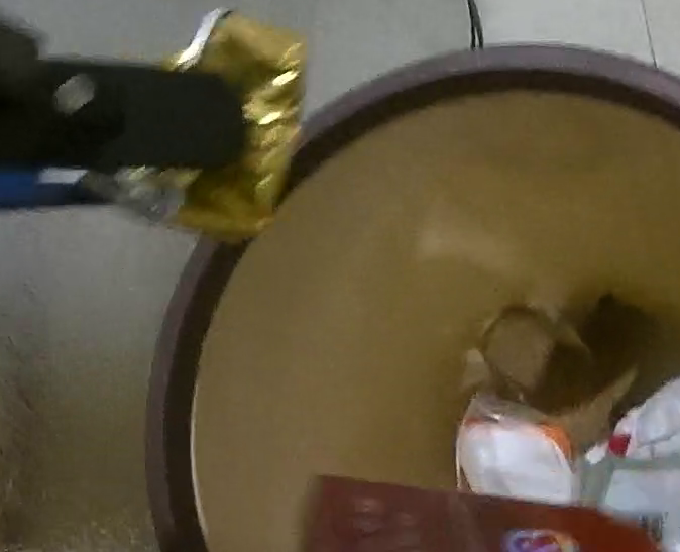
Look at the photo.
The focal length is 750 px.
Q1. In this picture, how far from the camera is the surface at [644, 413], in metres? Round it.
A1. It's 0.37 metres away.

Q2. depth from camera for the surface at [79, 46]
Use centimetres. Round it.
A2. 35 centimetres from the camera.

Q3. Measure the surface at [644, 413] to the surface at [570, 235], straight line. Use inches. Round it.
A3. Estimated: 4 inches.

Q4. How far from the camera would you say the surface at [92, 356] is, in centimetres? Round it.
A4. Its depth is about 32 centimetres.

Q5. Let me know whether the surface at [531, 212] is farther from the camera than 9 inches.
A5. Yes

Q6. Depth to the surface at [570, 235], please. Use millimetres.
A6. Estimated at 342 millimetres.

